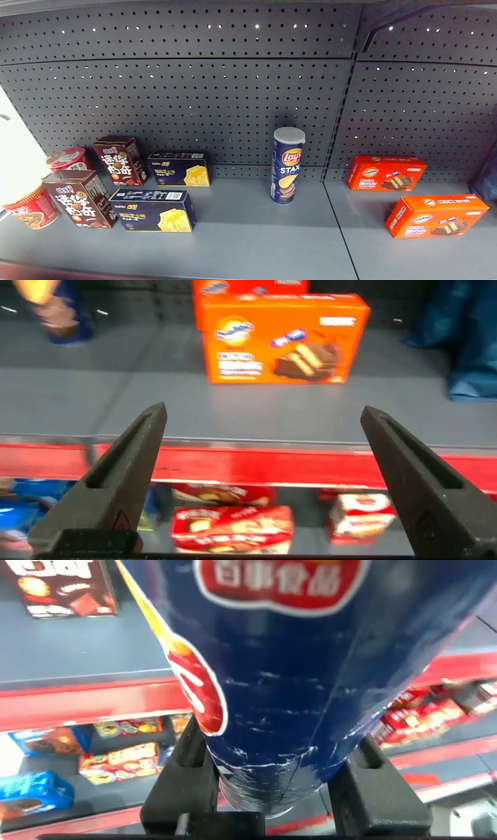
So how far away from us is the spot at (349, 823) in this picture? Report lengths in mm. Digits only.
74
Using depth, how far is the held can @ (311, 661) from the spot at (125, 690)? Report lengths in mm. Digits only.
220
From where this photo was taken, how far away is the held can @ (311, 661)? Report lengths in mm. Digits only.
39
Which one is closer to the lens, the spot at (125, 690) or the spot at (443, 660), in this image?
spot at (125, 690)
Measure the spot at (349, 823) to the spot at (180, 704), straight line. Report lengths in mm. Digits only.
196
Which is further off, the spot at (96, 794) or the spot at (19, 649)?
spot at (96, 794)
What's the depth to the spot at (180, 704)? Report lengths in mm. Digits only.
243
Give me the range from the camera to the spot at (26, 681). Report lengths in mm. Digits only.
210
